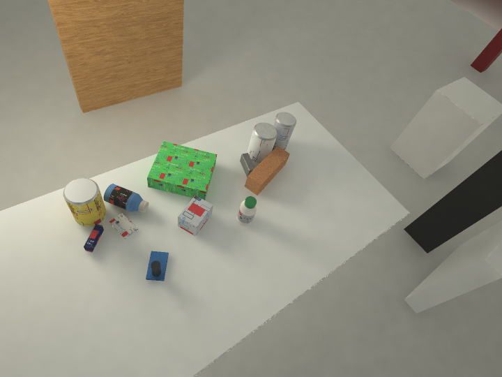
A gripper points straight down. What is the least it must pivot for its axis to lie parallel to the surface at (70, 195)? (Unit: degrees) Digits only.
89
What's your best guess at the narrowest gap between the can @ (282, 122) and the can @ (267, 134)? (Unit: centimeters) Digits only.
1
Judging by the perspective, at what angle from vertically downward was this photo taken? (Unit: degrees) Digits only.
37
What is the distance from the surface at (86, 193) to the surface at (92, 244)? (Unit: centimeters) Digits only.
12
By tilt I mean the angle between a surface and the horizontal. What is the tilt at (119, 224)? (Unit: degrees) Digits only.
0
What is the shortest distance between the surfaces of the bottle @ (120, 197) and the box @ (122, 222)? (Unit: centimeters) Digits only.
1
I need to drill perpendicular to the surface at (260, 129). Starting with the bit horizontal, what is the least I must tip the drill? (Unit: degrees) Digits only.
90
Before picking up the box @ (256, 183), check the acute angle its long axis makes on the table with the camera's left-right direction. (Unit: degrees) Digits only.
55
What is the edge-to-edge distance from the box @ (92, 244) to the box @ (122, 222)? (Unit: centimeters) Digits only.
2
